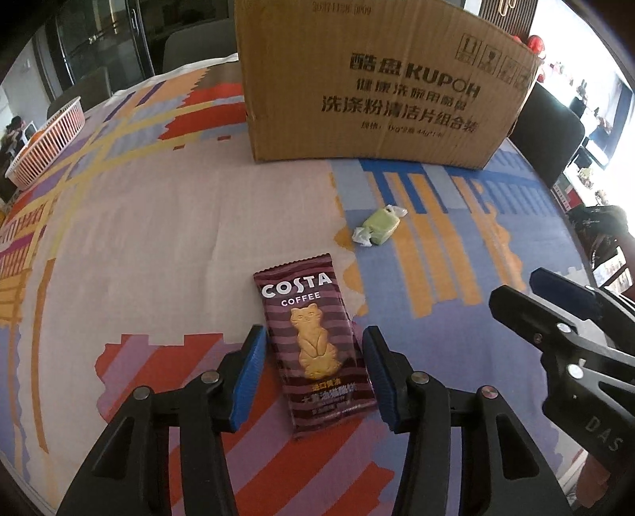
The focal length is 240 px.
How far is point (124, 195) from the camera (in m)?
0.172
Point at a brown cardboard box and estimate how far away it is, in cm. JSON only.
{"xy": [393, 79], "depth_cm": 11.9}
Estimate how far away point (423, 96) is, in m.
0.129
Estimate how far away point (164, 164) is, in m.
0.189
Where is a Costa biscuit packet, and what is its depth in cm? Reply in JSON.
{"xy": [327, 387], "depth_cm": 10.8}
